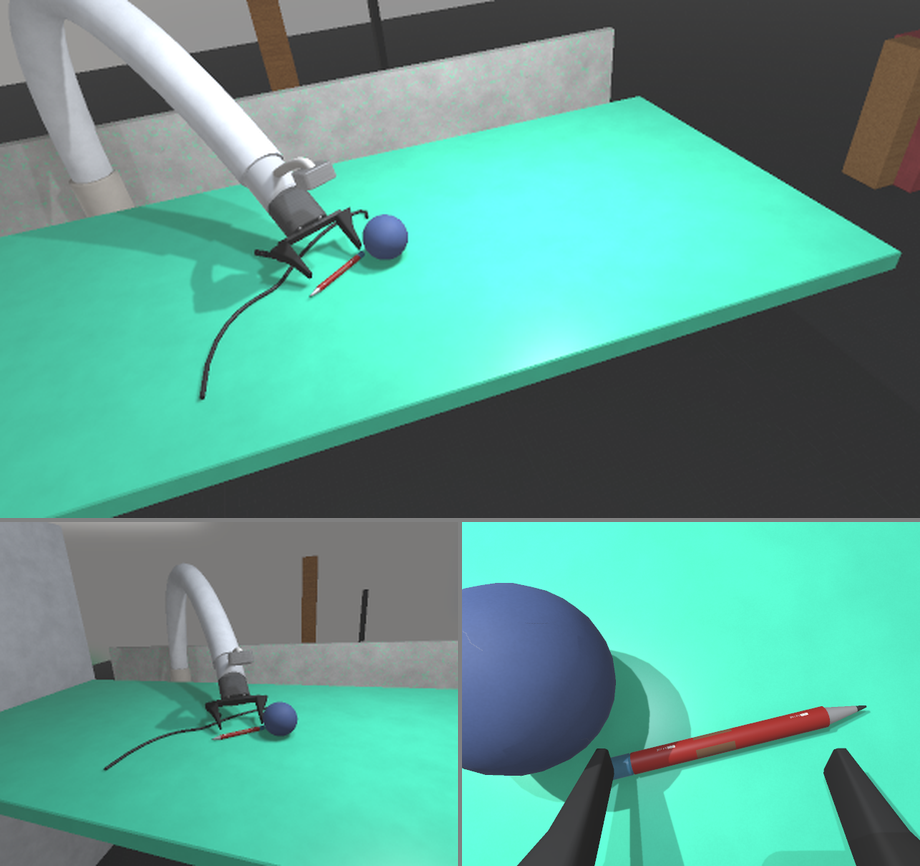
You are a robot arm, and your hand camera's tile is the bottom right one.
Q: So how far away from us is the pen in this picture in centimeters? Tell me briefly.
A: Roughly 12.7 cm.
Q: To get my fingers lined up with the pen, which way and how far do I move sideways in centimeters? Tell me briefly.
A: About 0.5 cm right, I think.
